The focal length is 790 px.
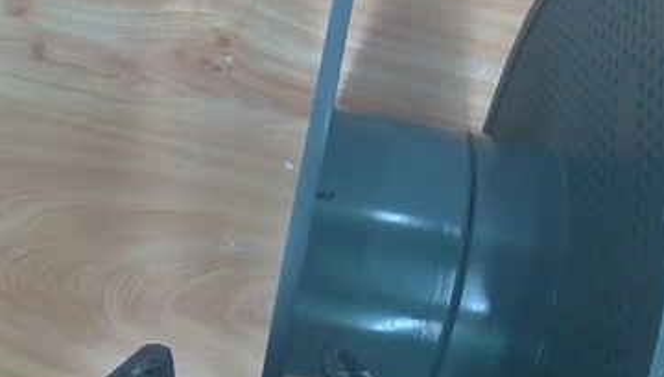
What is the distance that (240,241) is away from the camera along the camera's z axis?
32.6 cm

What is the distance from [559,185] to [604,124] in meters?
0.02

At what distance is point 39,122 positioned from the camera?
0.33 meters

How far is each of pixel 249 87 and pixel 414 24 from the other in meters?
0.07

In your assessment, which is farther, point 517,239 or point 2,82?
point 2,82

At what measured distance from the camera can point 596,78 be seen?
0.18 m

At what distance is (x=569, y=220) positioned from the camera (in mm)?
183

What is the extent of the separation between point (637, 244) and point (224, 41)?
226 millimetres

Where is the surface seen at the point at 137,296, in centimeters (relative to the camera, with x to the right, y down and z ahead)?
(-8.1, 4.5, 32.2)

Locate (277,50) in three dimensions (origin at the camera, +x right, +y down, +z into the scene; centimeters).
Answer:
(-2.3, -5.6, 33.6)

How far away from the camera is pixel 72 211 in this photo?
0.33 m

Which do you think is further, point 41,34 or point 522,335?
point 41,34

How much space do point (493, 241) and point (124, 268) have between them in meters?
0.19

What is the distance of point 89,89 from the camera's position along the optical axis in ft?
1.09

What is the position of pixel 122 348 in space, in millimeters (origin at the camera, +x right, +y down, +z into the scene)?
(-87, 66, 319)

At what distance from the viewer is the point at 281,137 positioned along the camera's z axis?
1.090 feet

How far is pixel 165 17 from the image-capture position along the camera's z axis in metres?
0.34

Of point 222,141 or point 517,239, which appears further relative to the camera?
point 222,141

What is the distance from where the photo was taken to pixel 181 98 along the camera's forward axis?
332mm

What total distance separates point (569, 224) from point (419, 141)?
0.130ft
